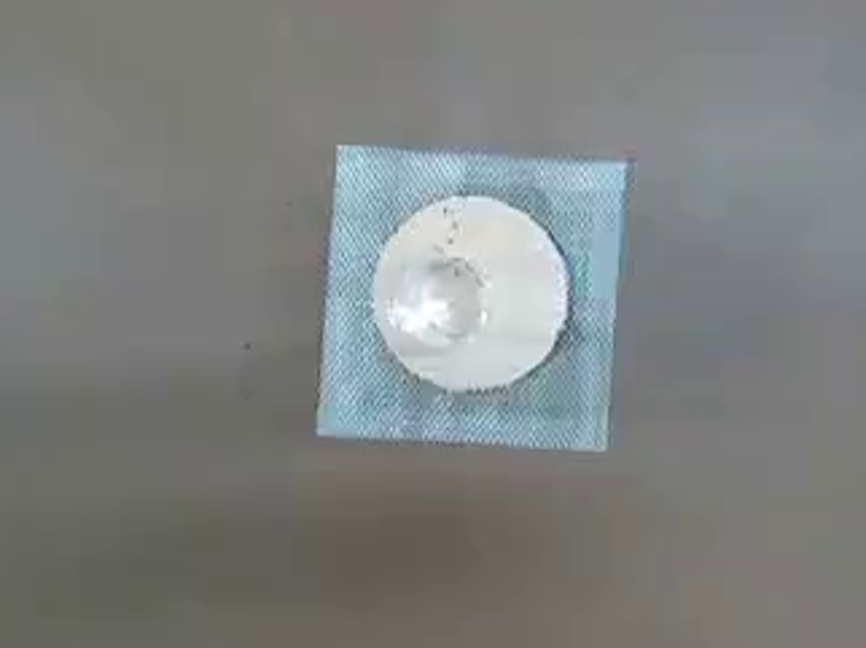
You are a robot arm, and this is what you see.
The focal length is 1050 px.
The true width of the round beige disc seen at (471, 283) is 8 centimeters.
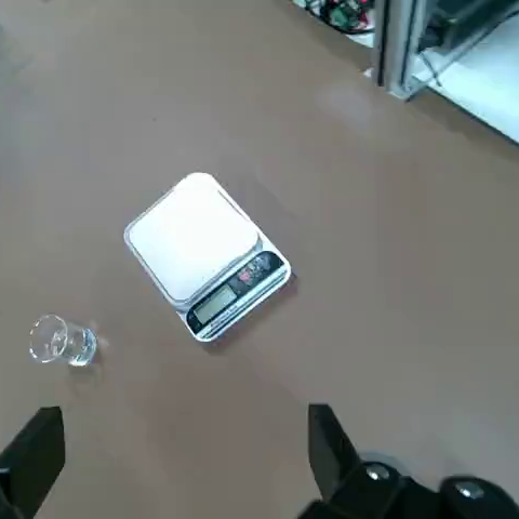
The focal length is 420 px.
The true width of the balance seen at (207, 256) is 14 centimeters.
